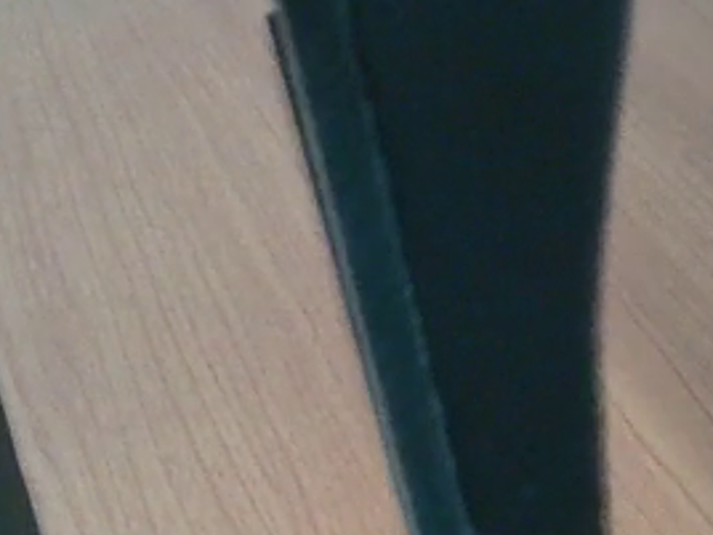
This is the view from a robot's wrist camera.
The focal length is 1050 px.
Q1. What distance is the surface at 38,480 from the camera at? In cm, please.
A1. 29.9 cm

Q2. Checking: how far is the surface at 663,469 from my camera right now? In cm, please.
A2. 25.3 cm

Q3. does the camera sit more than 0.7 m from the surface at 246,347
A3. no

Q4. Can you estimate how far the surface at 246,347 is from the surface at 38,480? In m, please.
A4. 0.070 m

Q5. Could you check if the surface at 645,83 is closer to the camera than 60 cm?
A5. yes

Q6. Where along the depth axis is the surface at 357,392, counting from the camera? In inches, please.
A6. 11.7 in

